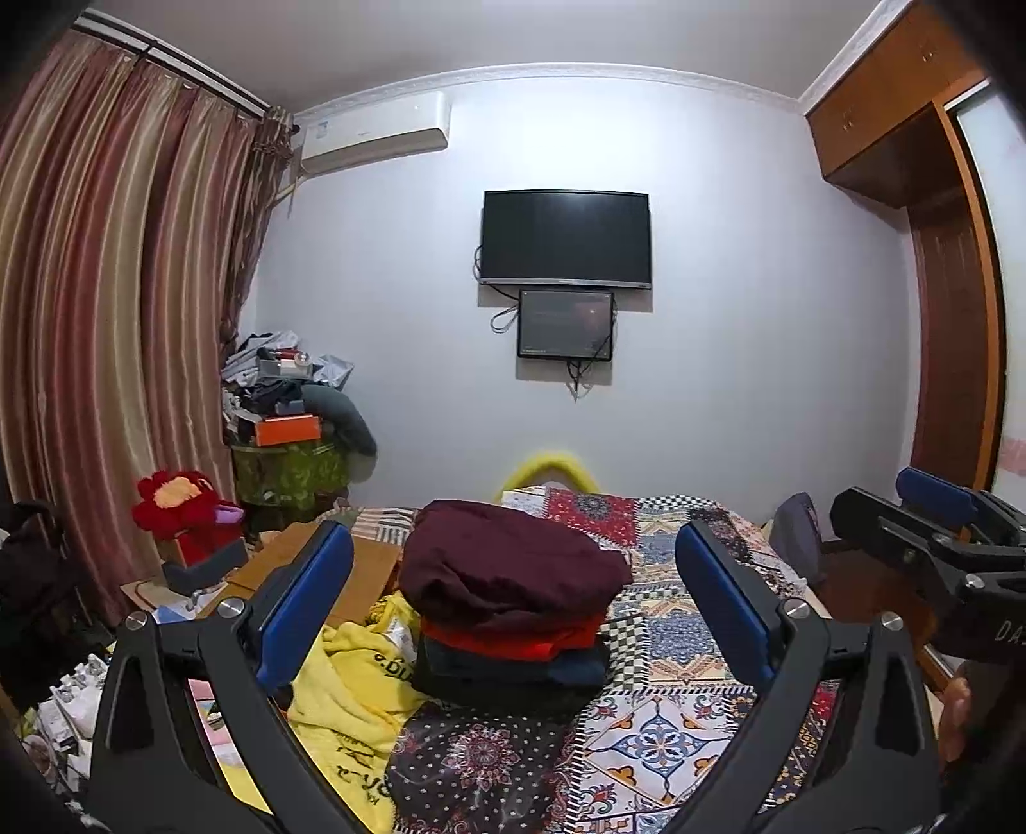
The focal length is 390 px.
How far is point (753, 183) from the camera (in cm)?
142.3
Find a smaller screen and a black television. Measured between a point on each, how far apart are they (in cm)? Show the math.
Smaller screen: at (565, 324), depth ≈ 157.8 cm
Black television: at (566, 237), depth ≈ 153.6 cm
Offset in the image plane ≈ 38.0 cm
Depth offset = 157.8 − 153.6 = 4.2 cm
Straight-line distance = √(offset in the image plane² + depth offset²) = √(38.0² + 4.2²) = 38.2 cm
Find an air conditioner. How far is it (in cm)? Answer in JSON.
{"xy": [374, 131], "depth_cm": 150.5}
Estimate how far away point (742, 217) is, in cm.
146.3
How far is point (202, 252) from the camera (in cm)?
127.2
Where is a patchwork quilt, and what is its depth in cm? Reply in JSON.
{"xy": [679, 692], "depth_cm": 39.0}
